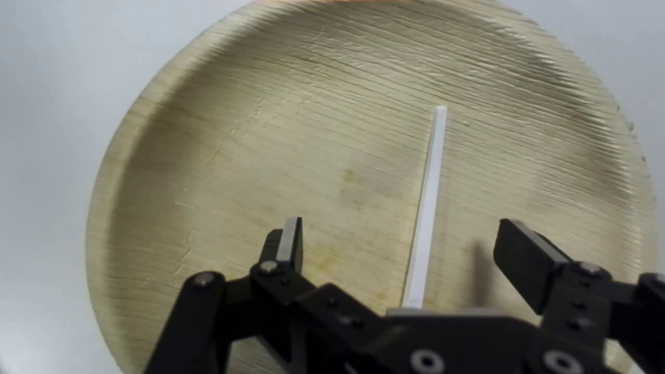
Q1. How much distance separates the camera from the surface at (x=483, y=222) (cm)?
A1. 18.8 cm

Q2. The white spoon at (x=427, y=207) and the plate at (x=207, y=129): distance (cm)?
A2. 10.9 cm

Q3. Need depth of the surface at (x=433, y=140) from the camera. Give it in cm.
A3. 17.8 cm

